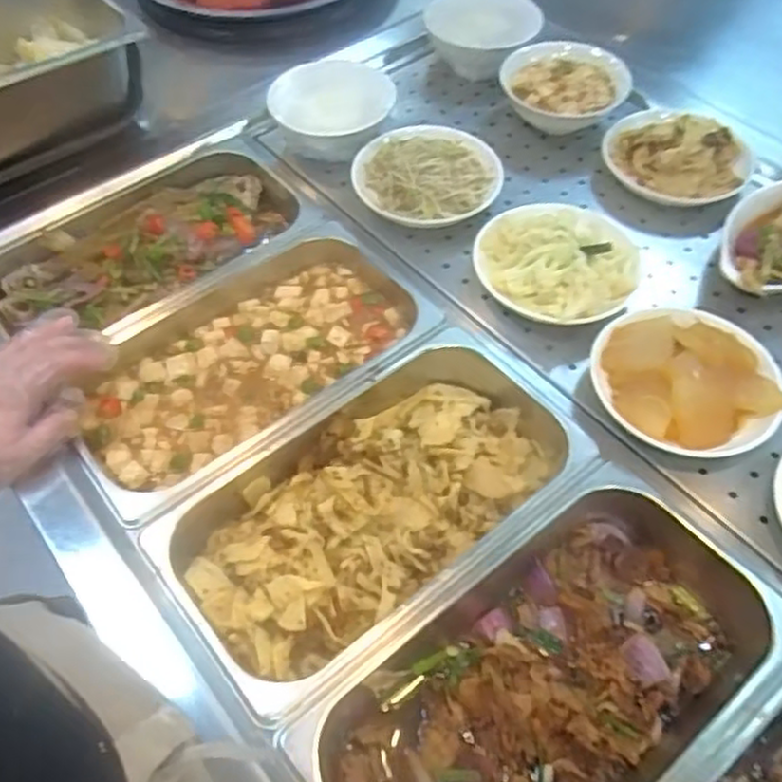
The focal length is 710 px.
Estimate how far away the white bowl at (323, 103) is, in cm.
77.3
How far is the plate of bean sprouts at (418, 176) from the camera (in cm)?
72.0
